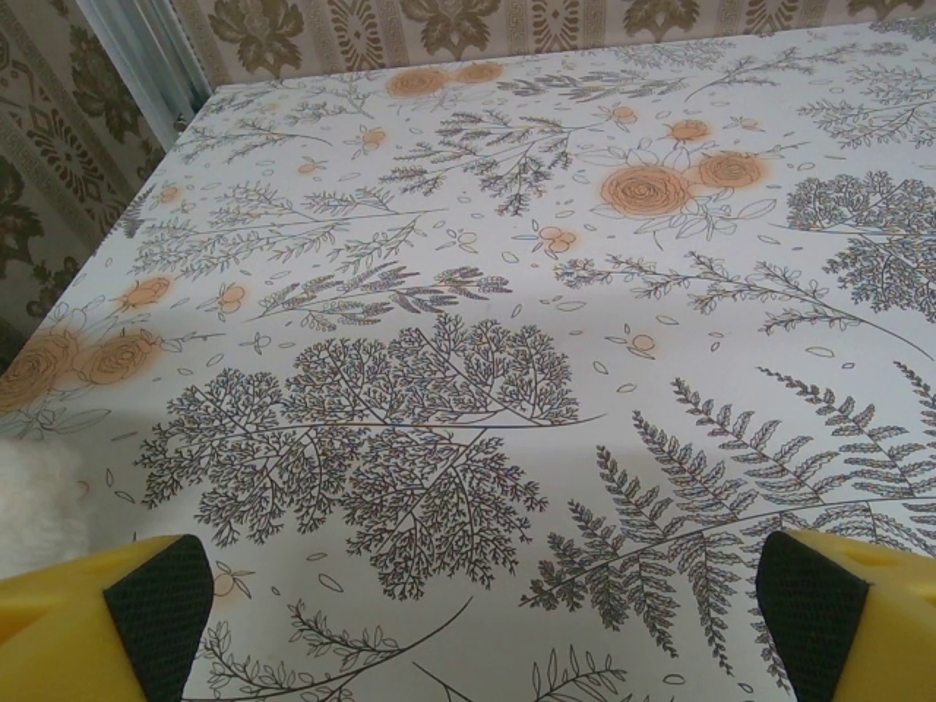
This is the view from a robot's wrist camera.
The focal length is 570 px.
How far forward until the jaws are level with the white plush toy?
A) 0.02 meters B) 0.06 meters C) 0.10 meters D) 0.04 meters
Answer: D
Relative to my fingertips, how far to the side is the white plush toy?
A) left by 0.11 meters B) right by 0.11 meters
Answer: A
